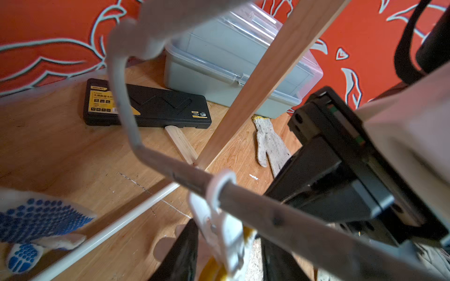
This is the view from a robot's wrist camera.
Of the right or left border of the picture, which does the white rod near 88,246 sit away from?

right

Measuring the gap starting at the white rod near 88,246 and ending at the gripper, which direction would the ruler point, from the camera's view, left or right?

right

